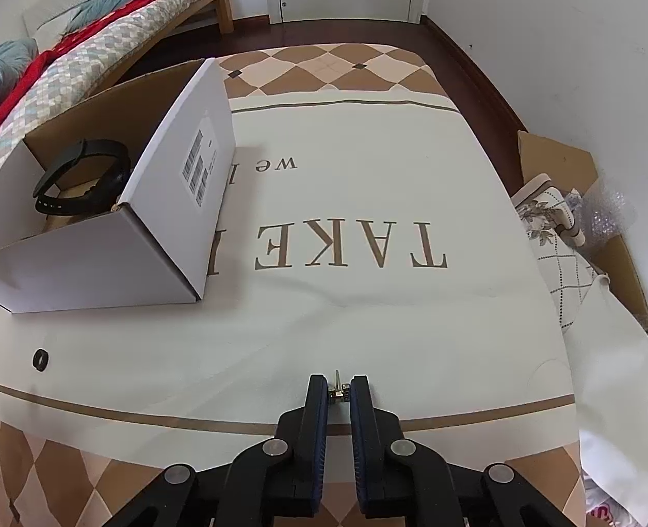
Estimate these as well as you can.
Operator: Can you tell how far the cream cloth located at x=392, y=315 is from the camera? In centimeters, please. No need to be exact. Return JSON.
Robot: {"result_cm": 14}
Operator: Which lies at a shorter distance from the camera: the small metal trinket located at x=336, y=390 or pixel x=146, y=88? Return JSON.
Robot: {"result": "small metal trinket located at x=336, y=390"}
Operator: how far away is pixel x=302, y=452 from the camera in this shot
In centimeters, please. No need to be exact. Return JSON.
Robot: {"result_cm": 7}
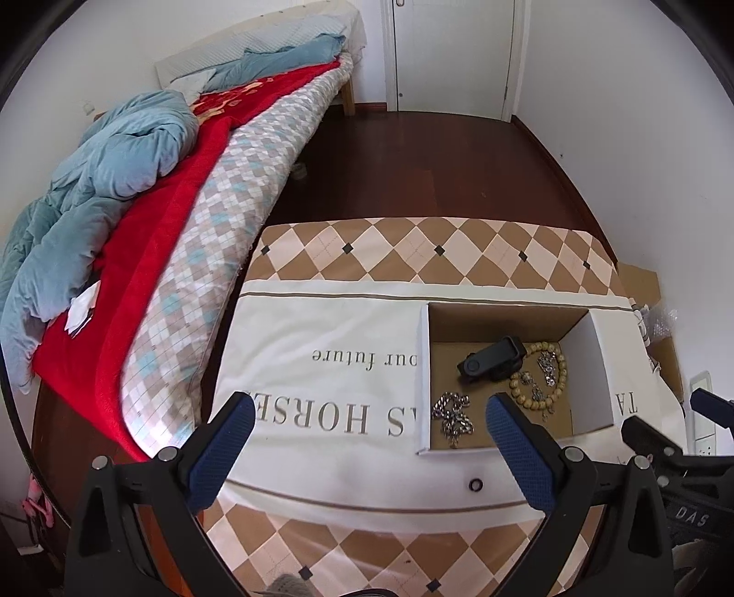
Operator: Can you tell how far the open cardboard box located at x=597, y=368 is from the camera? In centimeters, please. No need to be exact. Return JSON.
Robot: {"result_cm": 20}
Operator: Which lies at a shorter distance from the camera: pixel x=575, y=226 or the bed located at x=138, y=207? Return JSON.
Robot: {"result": "bed located at x=138, y=207"}
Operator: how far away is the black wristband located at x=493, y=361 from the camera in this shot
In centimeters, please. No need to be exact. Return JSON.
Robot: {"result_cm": 23}
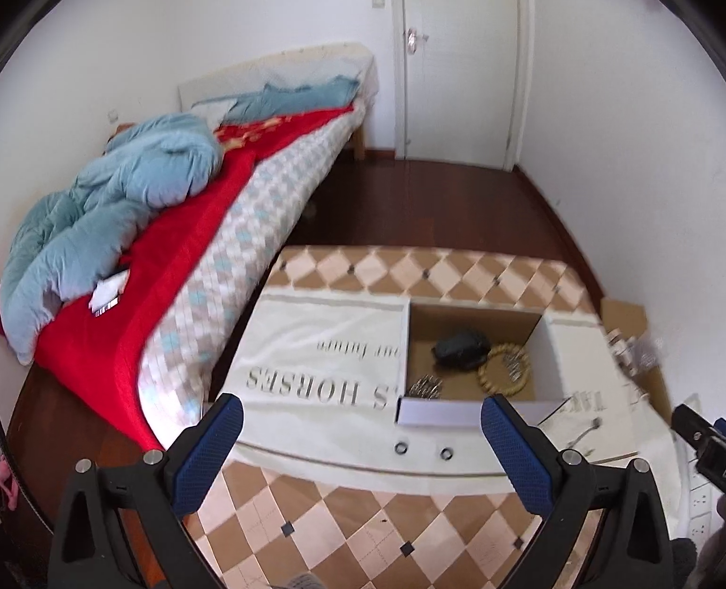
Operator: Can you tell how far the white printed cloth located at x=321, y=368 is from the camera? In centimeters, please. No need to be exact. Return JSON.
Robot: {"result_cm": 35}
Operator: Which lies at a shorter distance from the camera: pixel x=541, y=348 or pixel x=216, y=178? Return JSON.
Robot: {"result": "pixel x=541, y=348"}
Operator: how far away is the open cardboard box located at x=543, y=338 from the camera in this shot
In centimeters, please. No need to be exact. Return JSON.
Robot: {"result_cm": 30}
